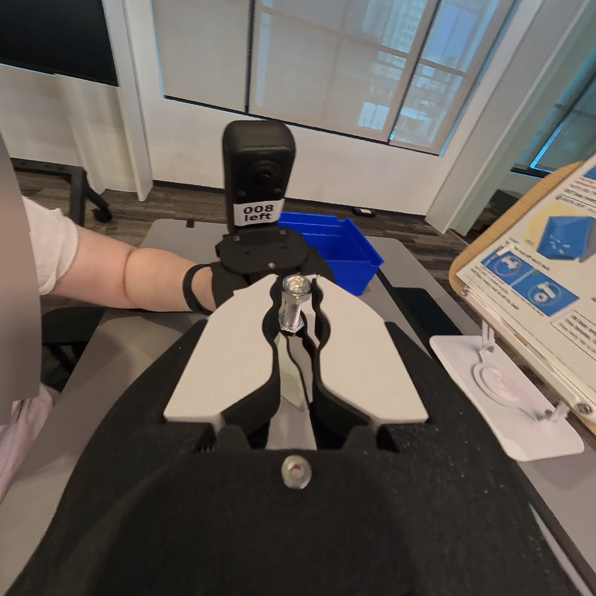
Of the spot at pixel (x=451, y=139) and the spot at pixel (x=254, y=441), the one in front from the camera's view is the spot at pixel (x=254, y=441).
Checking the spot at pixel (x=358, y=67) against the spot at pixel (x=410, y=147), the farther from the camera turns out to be the spot at pixel (x=410, y=147).
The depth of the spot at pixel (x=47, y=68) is 105.3 centimetres.
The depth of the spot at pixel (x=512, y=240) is 38.5 centimetres.
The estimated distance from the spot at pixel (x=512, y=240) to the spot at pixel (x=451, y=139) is 330.1 centimetres.
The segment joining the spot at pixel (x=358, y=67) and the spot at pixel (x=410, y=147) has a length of 99.8 centimetres.
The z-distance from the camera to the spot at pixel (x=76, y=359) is 53.7 centimetres.
